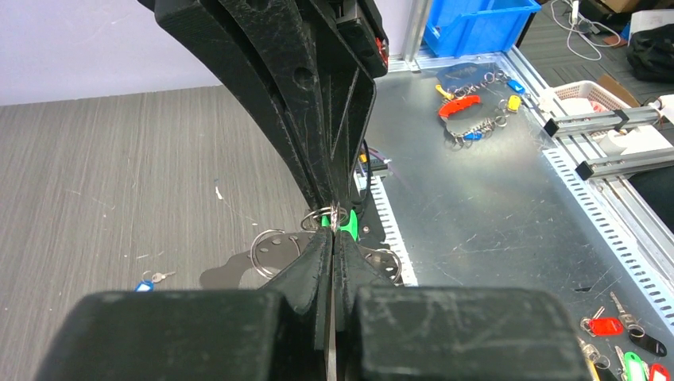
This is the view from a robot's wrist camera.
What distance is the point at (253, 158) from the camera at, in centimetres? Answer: 62.7 centimetres
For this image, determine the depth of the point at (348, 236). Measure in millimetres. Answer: 128 millimetres
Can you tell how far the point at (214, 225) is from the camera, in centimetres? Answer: 54.7 centimetres
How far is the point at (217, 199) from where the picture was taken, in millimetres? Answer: 574 millimetres
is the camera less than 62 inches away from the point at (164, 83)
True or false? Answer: true
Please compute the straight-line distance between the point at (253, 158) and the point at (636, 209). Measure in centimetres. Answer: 69.1 centimetres
